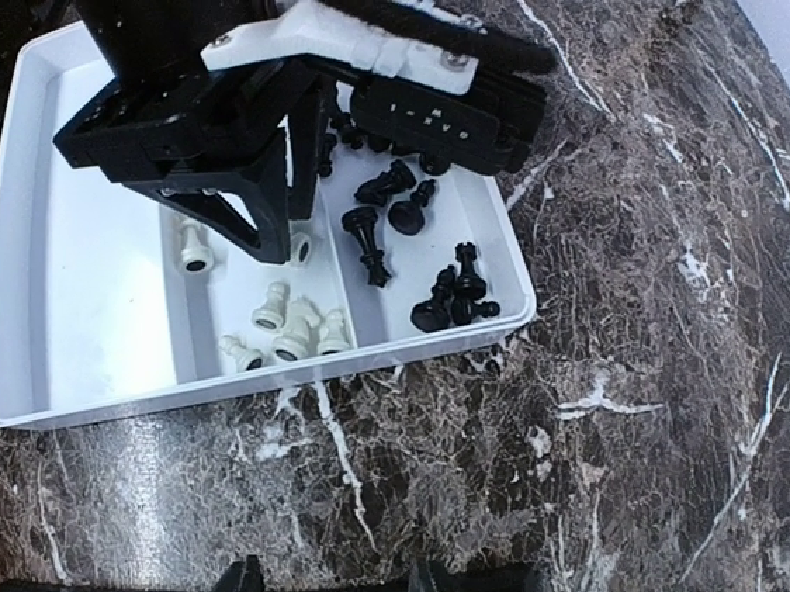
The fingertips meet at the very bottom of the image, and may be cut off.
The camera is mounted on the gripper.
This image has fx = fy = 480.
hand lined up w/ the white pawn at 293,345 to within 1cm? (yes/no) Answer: no
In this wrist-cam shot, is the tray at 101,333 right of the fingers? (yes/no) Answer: no
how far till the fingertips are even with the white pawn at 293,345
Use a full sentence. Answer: The along-axis distance from the fingertips to the white pawn at 293,345 works out to 13.8cm.
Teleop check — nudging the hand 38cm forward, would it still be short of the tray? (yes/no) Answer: no
